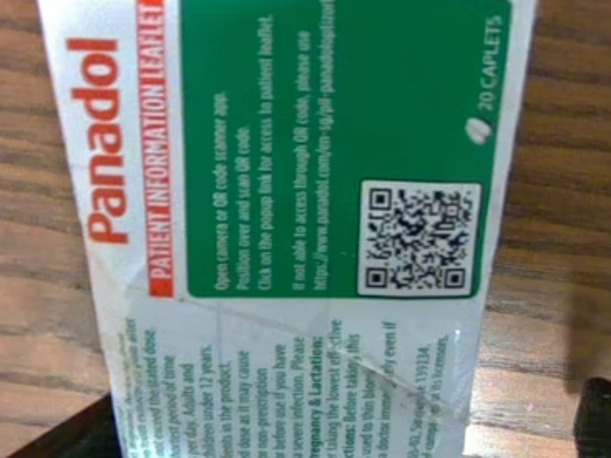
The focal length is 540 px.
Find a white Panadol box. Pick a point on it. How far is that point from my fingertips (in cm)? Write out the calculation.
Where the fingertips would meet: at (349, 409), depth ≈ 9.5 cm
White Panadol box: at (289, 65), depth ≈ 5.5 cm
Forward = object depth - fingertip depth = 5.5 - 9.5 = -4.0 cm
Right of the fingertips ≈ -0.6 cm
Down from the fingertips ≈ -4.9 cm
Total distance = √(forward² + right² + down²) = √((-4.0)² + (-0.6)² + (-4.9)²) = 6.4 cm
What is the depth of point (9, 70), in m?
0.085
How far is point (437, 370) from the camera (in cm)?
6.7
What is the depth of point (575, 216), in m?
0.092
